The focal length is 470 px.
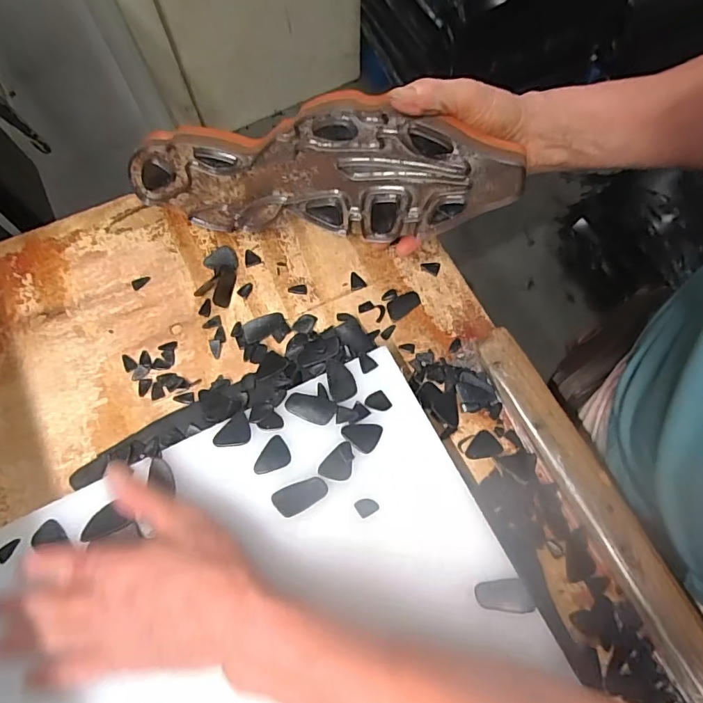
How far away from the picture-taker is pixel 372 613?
1.020ft

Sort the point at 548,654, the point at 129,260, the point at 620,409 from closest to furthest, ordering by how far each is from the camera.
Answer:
the point at 548,654, the point at 620,409, the point at 129,260

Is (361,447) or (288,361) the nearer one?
(361,447)

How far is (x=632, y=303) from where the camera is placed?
19.96 inches

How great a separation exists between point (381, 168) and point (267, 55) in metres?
1.376

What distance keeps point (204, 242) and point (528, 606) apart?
0.403 meters

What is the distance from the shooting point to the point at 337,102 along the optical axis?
1.091ft

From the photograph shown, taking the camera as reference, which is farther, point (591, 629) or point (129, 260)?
point (129, 260)

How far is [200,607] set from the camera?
272 millimetres

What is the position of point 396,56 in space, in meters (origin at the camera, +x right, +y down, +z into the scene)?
(0.142, -0.932, 1.491)

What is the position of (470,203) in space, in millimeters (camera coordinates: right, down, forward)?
(93, -116, 371)

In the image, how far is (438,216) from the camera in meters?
0.388

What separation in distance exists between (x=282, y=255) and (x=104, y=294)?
0.166 metres

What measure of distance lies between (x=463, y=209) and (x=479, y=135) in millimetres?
56

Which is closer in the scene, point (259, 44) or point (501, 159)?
point (501, 159)

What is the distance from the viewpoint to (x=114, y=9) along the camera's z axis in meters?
1.134

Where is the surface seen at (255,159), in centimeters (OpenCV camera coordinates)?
(-7.7, -15.3, 37.5)

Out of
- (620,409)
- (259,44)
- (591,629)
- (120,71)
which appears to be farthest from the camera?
(259,44)

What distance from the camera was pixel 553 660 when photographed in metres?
0.303

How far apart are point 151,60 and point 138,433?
129.2 centimetres

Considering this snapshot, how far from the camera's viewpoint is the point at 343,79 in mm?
1648

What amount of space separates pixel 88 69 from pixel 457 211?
1282 mm

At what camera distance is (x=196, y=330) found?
419 millimetres
